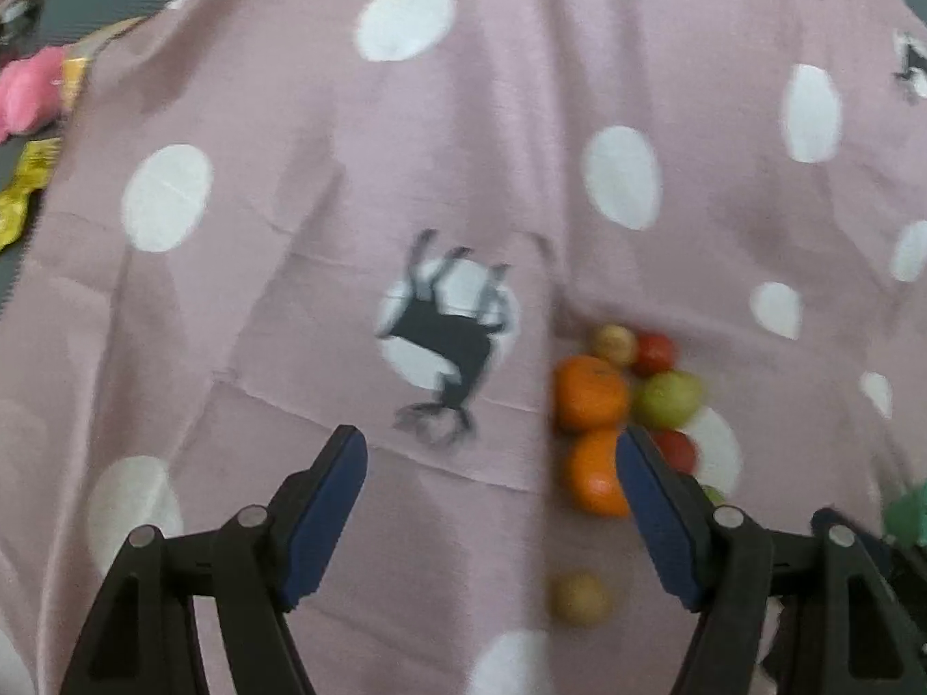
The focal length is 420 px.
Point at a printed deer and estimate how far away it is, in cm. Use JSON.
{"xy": [459, 338], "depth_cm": 20.7}
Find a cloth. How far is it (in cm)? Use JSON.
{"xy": [691, 119], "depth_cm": 23.5}
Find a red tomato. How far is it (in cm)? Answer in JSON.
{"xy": [675, 446], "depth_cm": 19.1}
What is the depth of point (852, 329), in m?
0.31
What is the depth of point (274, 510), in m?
0.07
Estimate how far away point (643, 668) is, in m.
0.14
